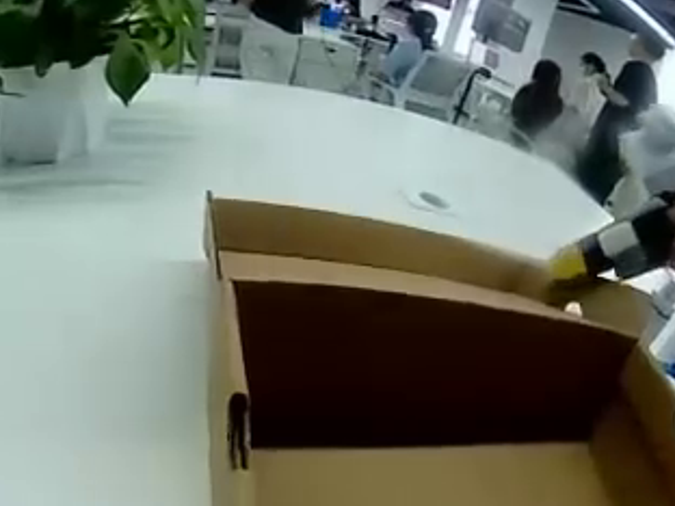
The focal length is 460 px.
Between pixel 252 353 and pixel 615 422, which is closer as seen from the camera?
pixel 252 353

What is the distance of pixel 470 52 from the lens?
10.981ft

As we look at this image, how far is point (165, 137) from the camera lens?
1.878ft

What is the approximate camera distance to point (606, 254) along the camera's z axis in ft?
1.04

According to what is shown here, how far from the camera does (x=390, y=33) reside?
294.0cm

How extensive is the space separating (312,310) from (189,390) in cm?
10.0

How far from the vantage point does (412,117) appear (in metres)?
1.05

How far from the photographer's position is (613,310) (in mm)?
317

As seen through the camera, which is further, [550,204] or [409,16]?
[409,16]

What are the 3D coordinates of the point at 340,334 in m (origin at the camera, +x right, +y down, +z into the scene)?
(0.002, 0.036, 0.204)

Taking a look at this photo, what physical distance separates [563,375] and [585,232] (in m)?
0.61

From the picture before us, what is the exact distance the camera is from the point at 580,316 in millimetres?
340

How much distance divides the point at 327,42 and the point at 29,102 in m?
2.72

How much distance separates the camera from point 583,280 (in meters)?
0.35

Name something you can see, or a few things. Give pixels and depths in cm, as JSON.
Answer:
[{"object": "potted plant", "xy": [55, 33], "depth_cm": 34.4}]

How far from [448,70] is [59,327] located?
2900 millimetres

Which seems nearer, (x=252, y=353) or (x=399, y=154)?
(x=252, y=353)

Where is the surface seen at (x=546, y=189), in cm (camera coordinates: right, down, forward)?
(45.7, -16.7, 93.2)
